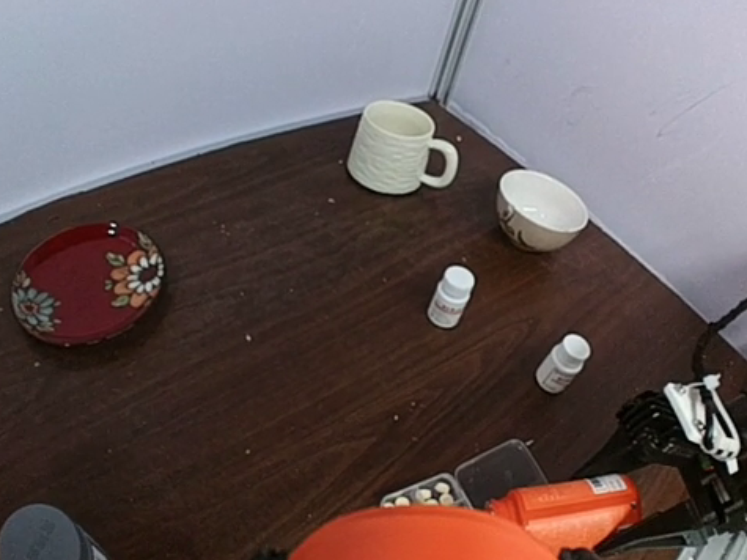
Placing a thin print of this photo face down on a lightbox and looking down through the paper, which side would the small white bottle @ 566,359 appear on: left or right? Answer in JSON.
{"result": "left"}
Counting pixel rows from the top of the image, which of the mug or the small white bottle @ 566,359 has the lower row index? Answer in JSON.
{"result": "the mug"}
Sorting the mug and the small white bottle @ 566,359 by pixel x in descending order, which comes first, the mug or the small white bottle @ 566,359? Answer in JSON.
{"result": "the small white bottle"}
